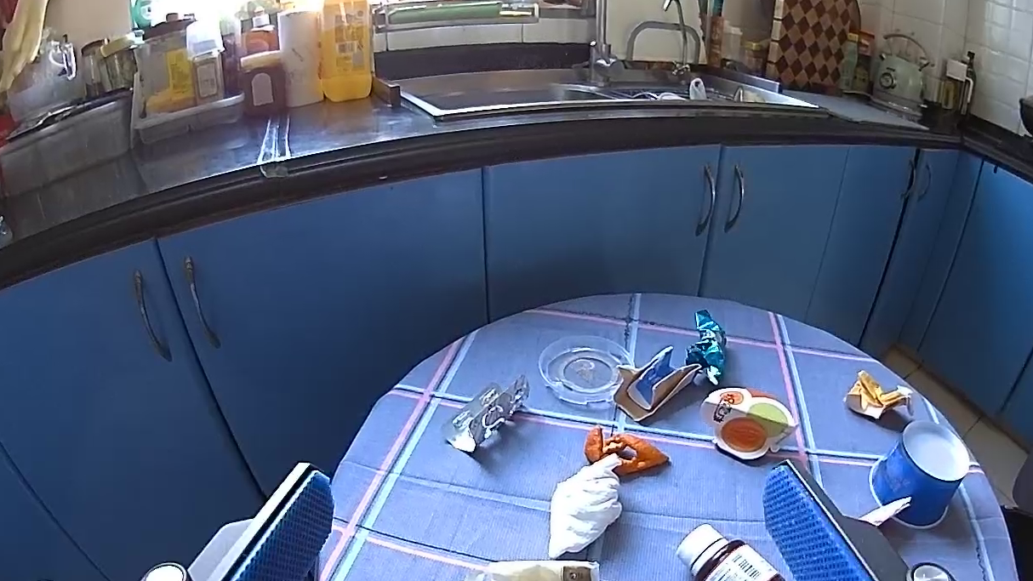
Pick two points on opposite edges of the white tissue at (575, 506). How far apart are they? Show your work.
Real span ~ 4.8 cm
Opposite edges: (550, 506), (621, 506)
Span in pixels = 621 - 550 = 71 px
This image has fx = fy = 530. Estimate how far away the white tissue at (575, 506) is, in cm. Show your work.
Depth = focal length * real span / span in pixels = 530 * 4.8 / 71 = 35.8 cm
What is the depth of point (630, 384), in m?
0.450
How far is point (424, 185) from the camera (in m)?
0.548
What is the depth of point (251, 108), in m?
0.711
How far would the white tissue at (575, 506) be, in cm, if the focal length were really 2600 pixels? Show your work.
Depth = focal length * real span / span in pixels = 2600 * 4.8 / 71 = 175.8 cm
